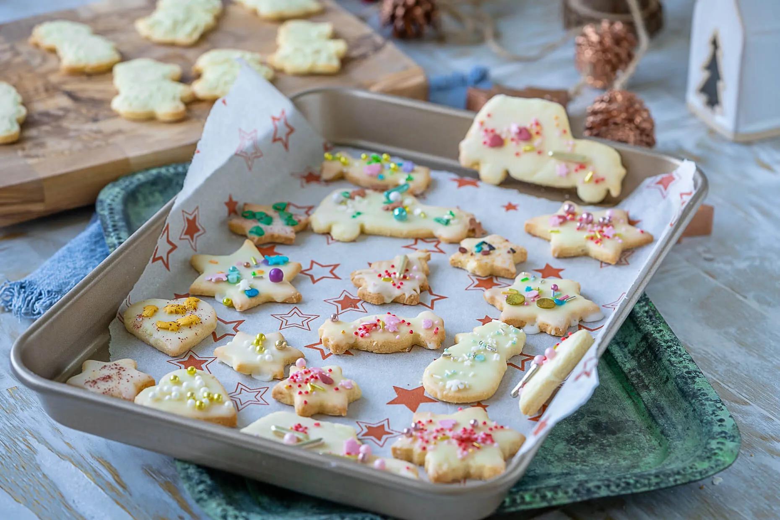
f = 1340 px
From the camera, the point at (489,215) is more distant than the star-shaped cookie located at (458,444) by 0.197 m.
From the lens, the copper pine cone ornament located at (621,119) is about 0.913 m away.
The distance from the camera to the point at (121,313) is 0.741 m.
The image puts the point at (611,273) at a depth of 0.791 m.
